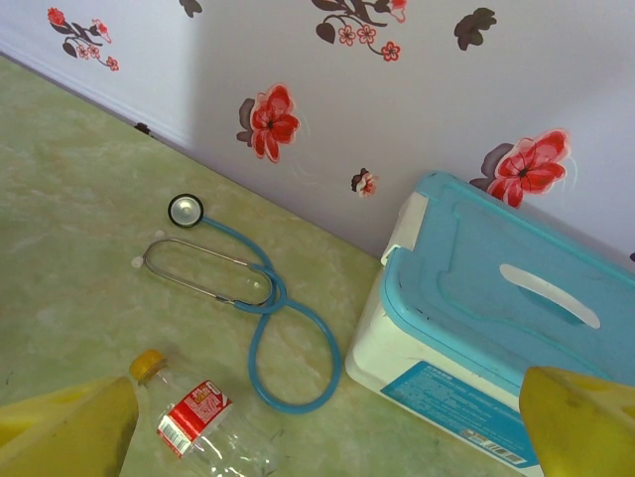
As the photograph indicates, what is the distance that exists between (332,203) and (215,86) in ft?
0.768

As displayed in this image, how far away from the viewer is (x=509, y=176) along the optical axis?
476mm

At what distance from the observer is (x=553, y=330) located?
1.175 feet

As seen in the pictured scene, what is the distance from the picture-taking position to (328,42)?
44.9cm

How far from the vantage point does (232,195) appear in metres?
0.586

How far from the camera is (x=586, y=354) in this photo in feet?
1.156

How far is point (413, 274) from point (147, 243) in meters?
0.332

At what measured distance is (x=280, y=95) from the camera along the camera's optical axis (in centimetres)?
51.1

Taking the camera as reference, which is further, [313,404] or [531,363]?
[313,404]

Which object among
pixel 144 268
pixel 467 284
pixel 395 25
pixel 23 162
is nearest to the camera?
pixel 467 284

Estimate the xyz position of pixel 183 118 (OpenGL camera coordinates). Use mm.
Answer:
(-209, 183, -586)

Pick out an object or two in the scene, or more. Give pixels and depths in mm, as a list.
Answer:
- red-label bottle (203,422): 322 mm
- stethoscope (279,289): 504 mm

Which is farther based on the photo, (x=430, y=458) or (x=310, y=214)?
(x=310, y=214)

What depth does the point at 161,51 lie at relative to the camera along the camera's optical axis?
52.8 centimetres

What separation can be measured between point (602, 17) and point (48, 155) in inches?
26.01

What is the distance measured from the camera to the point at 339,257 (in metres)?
0.576

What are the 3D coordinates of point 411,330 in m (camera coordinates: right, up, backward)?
(0.075, -0.075, -0.317)
